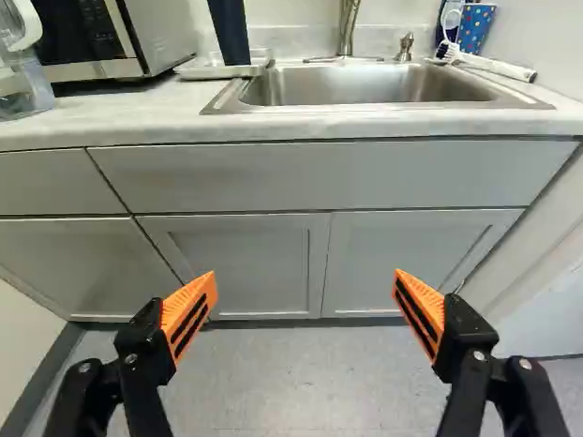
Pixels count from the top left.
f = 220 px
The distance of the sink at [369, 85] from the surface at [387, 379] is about 102.7 cm.
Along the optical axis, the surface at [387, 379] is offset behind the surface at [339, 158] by 37.0 cm.
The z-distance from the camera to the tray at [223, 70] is 57.6 cm.
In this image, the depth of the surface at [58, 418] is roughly 8.1 cm.
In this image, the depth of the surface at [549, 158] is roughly 39.1 cm.
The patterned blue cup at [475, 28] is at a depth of 62.2 cm.
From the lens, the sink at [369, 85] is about 72.9 cm away.
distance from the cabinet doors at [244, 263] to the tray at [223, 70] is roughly 50.8 cm
